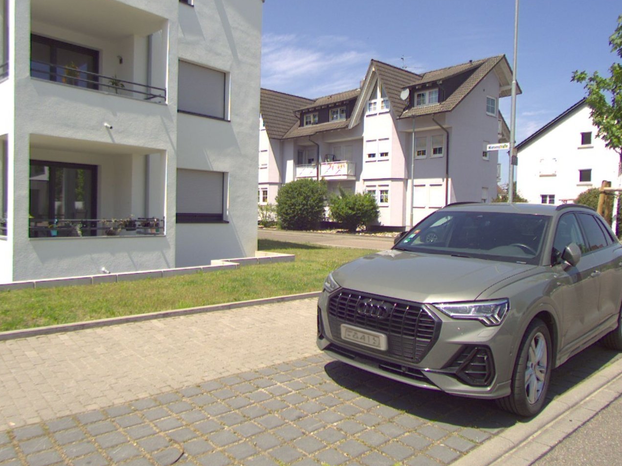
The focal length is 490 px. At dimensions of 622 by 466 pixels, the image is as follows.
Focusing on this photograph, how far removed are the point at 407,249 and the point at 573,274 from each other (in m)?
1.42

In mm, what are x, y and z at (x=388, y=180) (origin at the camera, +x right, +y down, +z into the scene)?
(4810, -3145, 30616)

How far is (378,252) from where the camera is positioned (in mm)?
4797

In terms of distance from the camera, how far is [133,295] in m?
7.56

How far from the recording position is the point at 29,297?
7093 millimetres

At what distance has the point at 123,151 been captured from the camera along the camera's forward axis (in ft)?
37.7

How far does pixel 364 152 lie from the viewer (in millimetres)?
31877

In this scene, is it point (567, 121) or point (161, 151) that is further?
point (567, 121)

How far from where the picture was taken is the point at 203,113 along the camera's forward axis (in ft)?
44.6

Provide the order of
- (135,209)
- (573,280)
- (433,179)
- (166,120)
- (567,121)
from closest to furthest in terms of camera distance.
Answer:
(573,280) → (166,120) → (135,209) → (433,179) → (567,121)

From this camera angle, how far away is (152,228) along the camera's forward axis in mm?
10696

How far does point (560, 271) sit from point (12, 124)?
8.76m

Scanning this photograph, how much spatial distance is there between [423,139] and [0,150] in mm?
24610

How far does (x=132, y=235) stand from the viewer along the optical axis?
1021 cm

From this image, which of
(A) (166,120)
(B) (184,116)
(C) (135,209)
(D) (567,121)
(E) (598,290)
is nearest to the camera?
(E) (598,290)

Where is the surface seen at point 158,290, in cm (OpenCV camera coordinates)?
(-256, 92, 802)

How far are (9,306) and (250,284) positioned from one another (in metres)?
3.77

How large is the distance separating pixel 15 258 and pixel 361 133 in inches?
1038

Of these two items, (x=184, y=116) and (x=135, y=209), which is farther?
(x=184, y=116)

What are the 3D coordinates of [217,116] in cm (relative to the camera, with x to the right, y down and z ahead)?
(-273, -326, 1389)

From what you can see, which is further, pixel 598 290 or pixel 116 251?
pixel 116 251

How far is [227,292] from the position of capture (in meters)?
7.80

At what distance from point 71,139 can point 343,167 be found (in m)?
25.1
